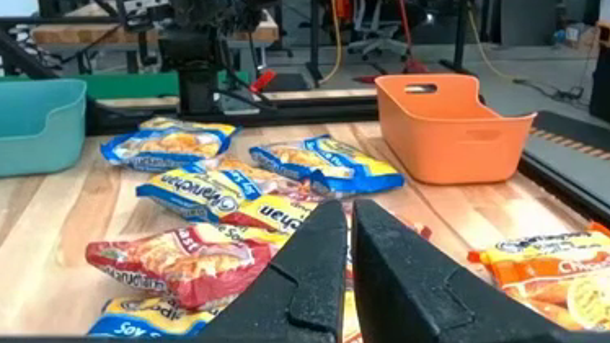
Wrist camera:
What margin of depth does the spot at (82,8) have over the spot at (336,165)? Use a full sentence.
The depth of the spot at (82,8) exceeds that of the spot at (336,165) by 1.425 m.

What's the depth to the spot at (263,311)? Use a full sentence.
Judging by eye, the spot at (263,311) is 0.065 m from the camera.

Between the spot at (499,195) and the spot at (408,51), how far is it? Use a full sentence.
The direct distance between the spot at (408,51) and the spot at (499,195) works out to 4.165 m.

Distance of the spot at (543,206) from camera < 1 m?
Yes

What depth would a depth sensor at the camera report for the spot at (408,51)? Use a full sentence.
Along the camera's viewing axis, the spot at (408,51) is 4.532 m out.

Let me know the depth of the spot at (499,195). Use a full sentence.
From where the picture was taken, the spot at (499,195) is about 0.561 m away.

Need depth of the spot at (439,15) from the camera. Use a full sentence.
From the viewpoint of this photo, the spot at (439,15) is 4.793 m away.

